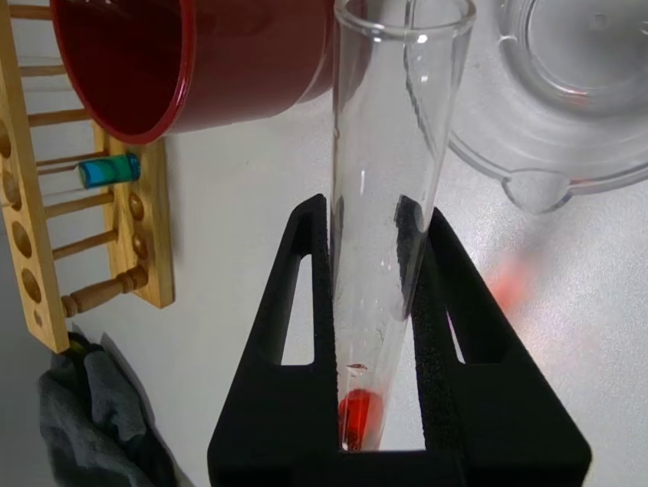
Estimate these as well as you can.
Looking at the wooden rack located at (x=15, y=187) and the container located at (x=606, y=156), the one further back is the wooden rack.
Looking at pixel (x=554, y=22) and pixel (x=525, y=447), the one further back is pixel (x=554, y=22).
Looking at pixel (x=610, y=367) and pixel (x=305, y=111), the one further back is pixel (x=305, y=111).
